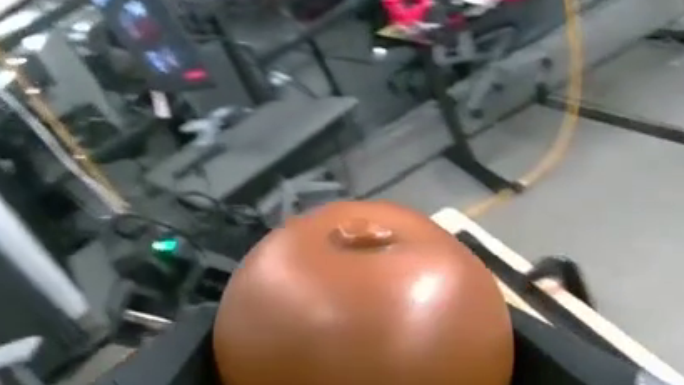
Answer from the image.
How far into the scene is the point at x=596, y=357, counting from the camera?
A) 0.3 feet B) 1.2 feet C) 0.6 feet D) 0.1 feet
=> A) 0.3 feet
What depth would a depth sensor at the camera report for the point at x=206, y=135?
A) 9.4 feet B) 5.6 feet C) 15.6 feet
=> B) 5.6 feet
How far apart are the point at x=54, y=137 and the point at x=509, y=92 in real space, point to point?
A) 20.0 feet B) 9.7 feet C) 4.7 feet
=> B) 9.7 feet
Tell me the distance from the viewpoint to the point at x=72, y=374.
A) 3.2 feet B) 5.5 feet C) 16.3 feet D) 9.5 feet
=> D) 9.5 feet
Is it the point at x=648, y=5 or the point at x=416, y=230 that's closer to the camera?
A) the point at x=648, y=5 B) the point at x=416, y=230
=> B) the point at x=416, y=230
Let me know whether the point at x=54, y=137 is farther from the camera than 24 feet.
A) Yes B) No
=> B) No
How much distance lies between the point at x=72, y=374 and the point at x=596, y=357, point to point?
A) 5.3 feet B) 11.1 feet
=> B) 11.1 feet
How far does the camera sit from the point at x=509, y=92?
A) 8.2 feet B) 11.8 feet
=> B) 11.8 feet
